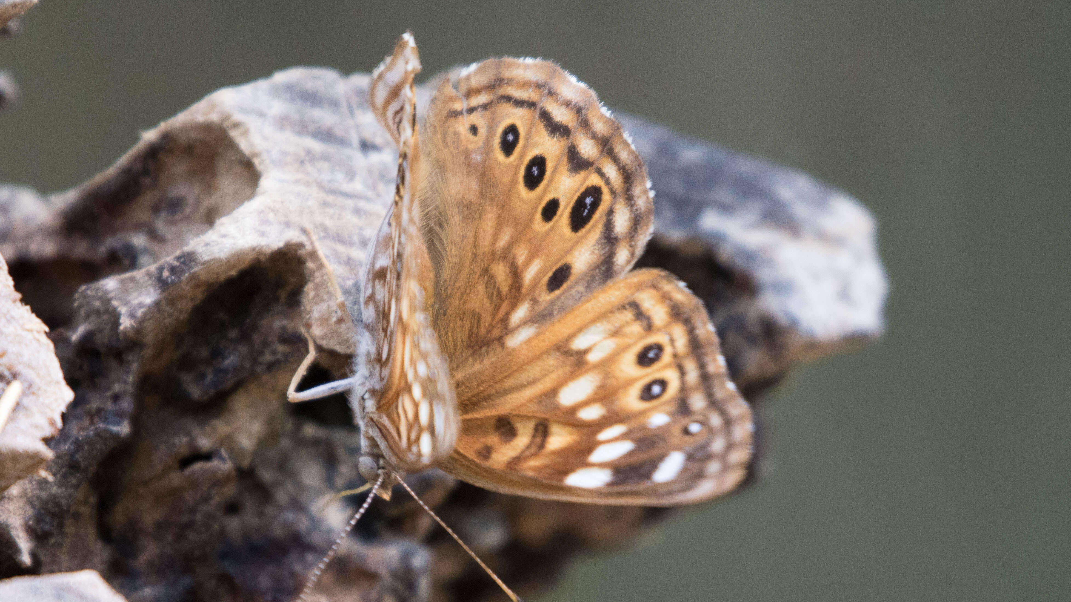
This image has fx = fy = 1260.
[request] Depth reading at the hackberry emperor butterfly at x=530, y=305, in cm?
[reply] ~8.7 cm
[request] what depth is the spot at x=712, y=246 at
Measure in cm.
[reply] ~11.1 cm
[request] From where this photo was taken, how far away is the spot at x=122, y=207, in cm?
[reply] ~9.5 cm
[request] How far away from the viewer does the spot at x=156, y=237 sit, in cm?
[reply] ~9.2 cm
[request] Please tell me the depth of the spot at x=570, y=366 as seen from the camera. Measure in cm.
[reply] ~8.8 cm
